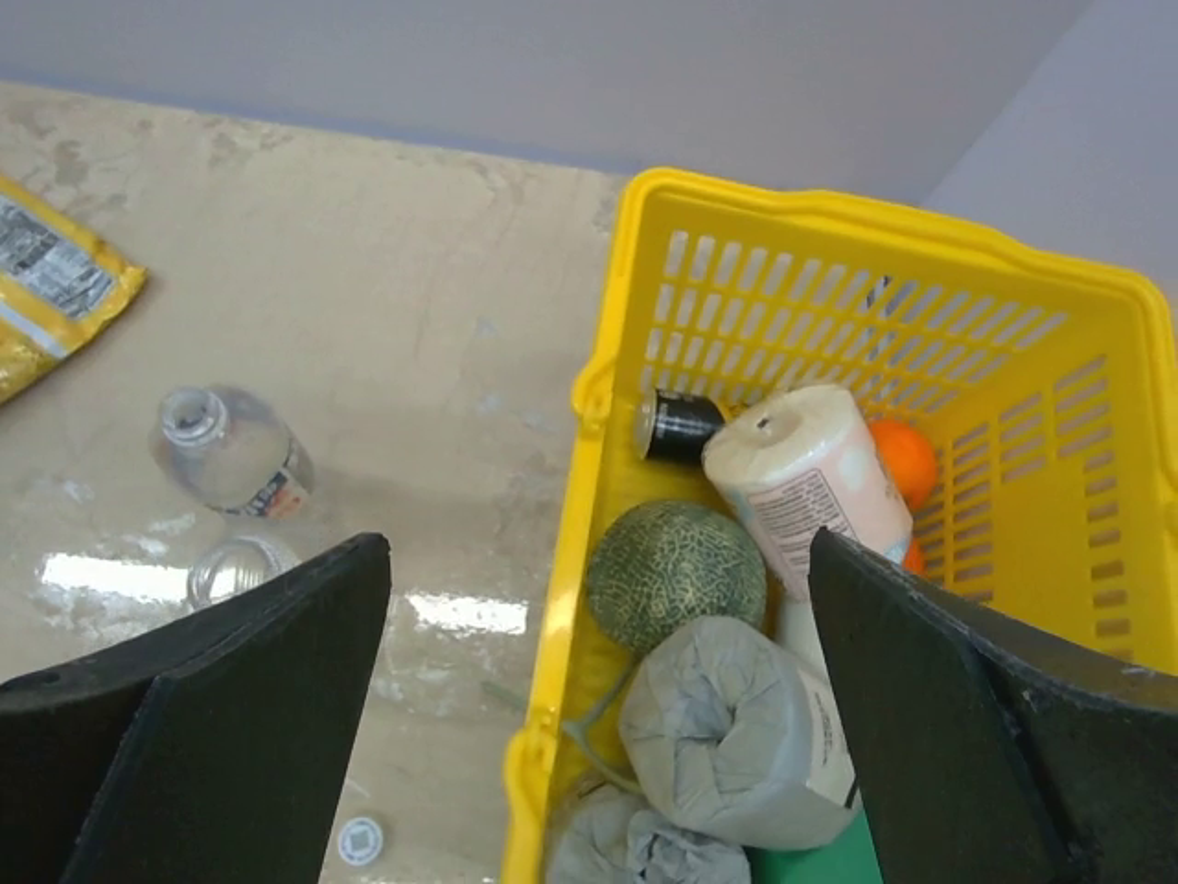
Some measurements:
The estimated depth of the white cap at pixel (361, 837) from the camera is 47.7 cm.
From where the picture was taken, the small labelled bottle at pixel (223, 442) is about 38.0 cm away.
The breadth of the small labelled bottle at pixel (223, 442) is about 6.3 cm.
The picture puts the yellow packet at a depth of 55.8 cm.
